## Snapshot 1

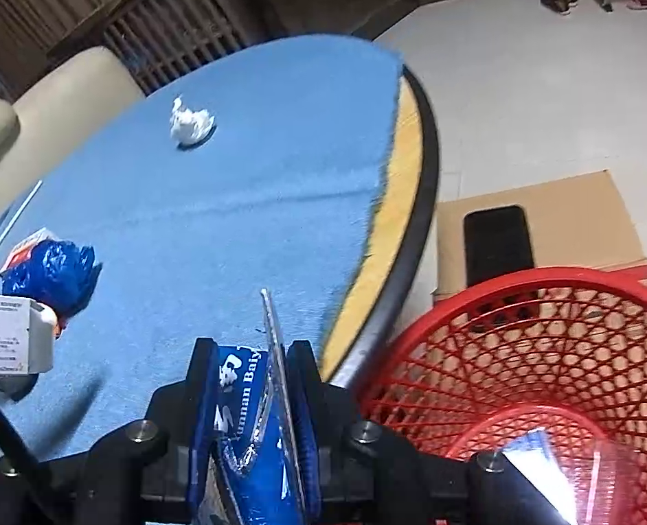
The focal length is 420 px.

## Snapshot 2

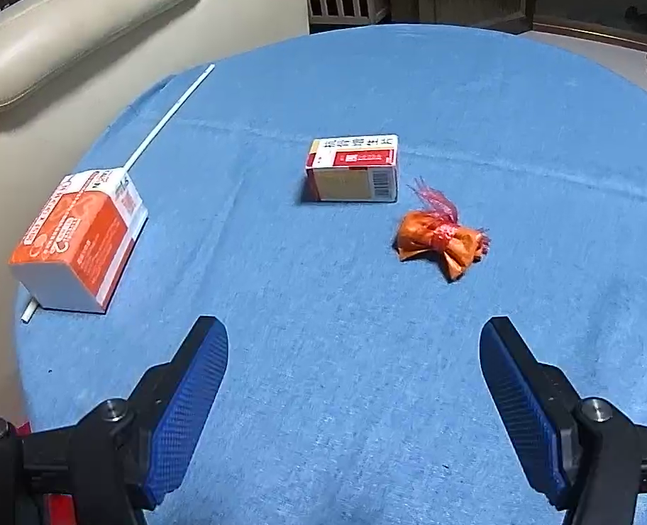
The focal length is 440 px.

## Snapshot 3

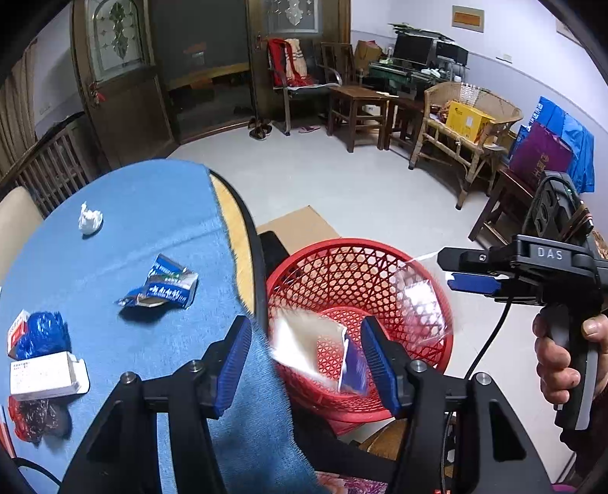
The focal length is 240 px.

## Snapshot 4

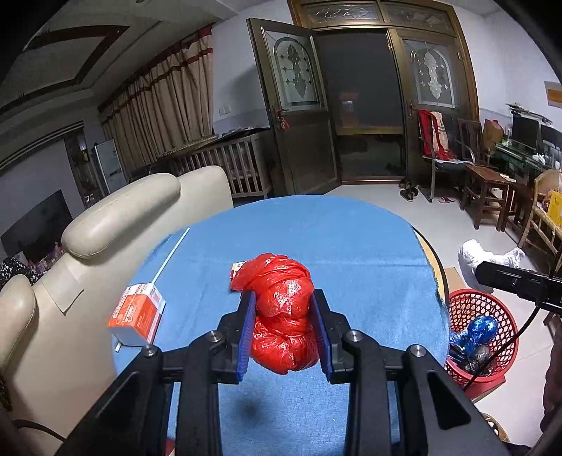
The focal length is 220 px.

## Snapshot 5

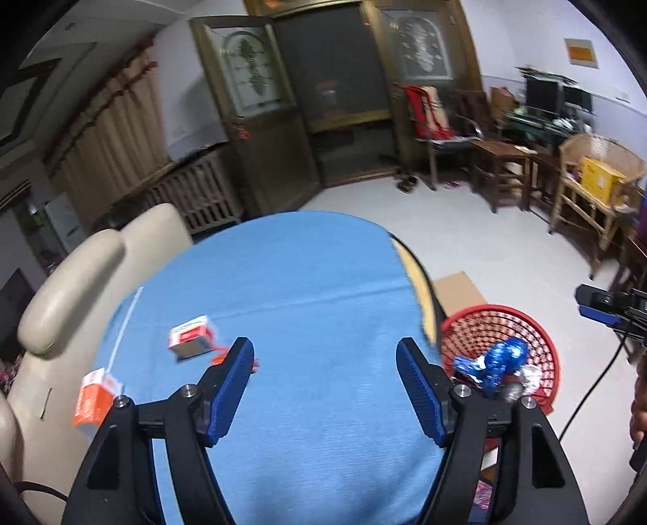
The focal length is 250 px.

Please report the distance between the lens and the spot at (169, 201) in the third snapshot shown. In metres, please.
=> 0.349 m
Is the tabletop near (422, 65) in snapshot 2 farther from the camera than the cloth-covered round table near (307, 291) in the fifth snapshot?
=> yes
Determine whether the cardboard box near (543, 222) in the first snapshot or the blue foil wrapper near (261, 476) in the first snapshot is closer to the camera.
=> the blue foil wrapper
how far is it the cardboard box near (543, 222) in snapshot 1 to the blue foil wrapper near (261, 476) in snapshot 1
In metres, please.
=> 0.411 m
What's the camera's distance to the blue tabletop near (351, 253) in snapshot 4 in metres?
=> 0.496 m
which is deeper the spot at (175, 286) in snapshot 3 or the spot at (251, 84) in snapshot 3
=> the spot at (251, 84) in snapshot 3
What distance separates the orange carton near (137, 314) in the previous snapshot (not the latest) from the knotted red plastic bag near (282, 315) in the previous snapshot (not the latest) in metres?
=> 0.378 m
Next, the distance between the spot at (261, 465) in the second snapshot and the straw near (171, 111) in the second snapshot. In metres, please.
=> 0.551 m
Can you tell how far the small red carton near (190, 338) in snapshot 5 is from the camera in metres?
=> 0.371 m
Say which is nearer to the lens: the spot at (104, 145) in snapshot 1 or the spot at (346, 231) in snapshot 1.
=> the spot at (346, 231) in snapshot 1
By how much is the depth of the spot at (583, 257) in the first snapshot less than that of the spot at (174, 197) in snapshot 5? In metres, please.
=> 1.603 m
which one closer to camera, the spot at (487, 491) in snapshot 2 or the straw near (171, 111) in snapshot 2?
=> the spot at (487, 491) in snapshot 2
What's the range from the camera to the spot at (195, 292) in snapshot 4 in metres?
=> 0.478 m
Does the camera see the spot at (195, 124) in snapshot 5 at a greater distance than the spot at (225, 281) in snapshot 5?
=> yes
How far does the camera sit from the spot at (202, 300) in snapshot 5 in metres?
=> 0.526 m
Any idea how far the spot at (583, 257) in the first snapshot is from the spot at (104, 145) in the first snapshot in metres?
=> 0.764 m
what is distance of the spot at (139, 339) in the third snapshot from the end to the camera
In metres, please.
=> 0.190 m
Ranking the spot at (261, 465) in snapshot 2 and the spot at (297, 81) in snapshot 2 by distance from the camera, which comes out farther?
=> the spot at (297, 81) in snapshot 2
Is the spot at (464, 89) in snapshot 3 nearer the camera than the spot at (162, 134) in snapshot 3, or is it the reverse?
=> the spot at (464, 89) in snapshot 3
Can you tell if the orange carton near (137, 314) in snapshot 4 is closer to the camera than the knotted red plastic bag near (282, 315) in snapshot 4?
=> no
